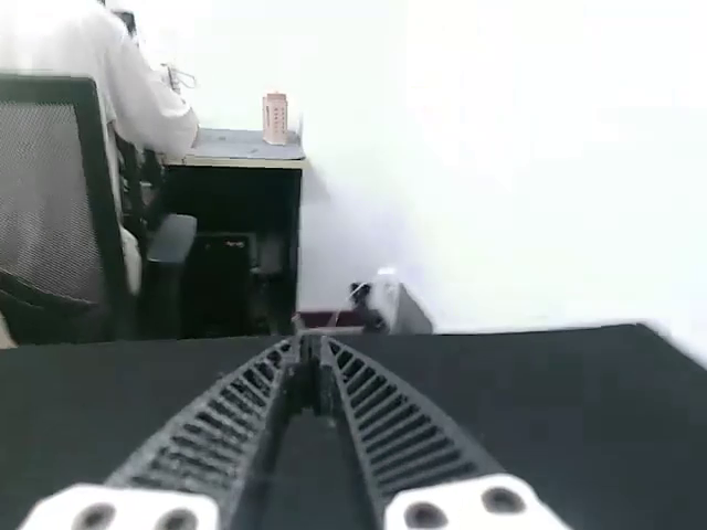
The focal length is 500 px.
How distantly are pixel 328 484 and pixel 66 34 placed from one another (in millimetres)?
659

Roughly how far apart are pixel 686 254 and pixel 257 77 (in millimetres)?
1238

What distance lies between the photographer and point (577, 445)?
14.41 inches

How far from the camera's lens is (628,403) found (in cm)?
40.9

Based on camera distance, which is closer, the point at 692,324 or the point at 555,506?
the point at 555,506

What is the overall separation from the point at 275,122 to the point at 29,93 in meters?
0.837

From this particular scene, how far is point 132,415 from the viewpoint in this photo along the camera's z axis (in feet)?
1.233

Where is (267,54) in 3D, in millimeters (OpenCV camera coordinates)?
(-233, -595, 1476)

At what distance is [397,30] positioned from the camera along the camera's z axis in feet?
3.292

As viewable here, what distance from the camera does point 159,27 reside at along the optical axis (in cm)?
133.4

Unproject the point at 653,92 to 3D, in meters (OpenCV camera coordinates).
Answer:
(0.315, -0.170, 0.518)

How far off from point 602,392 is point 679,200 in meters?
0.223

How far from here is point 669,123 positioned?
1.655 ft

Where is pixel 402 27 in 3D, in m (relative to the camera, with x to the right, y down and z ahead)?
(0.109, -0.452, 0.987)

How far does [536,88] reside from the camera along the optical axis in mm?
679

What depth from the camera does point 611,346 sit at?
48.2 cm

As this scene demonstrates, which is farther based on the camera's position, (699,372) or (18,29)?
(18,29)

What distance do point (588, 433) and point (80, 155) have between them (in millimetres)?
646

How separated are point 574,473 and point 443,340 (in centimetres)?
16.5

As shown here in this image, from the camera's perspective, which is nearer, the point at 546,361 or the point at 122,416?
the point at 122,416

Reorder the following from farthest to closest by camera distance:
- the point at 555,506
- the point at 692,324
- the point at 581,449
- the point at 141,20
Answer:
the point at 141,20
the point at 692,324
the point at 581,449
the point at 555,506

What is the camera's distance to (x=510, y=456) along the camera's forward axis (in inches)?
13.97

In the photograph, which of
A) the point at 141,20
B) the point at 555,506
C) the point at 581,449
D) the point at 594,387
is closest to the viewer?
the point at 555,506
